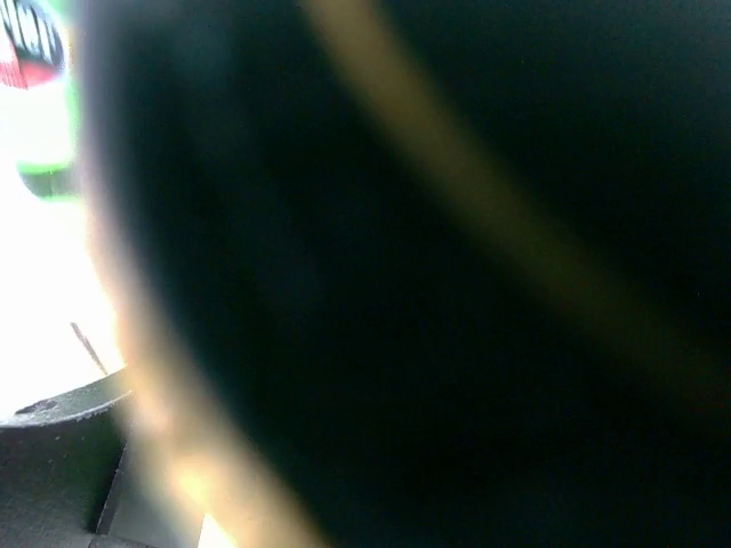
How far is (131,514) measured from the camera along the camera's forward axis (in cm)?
8.0

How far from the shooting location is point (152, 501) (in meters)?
0.087

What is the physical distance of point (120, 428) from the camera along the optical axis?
7.6 centimetres

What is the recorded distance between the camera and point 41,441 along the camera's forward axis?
57mm

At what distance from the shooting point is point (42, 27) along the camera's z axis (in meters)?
0.164

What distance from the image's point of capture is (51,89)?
6.99 inches

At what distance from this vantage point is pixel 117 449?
0.244ft

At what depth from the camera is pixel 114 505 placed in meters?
0.074
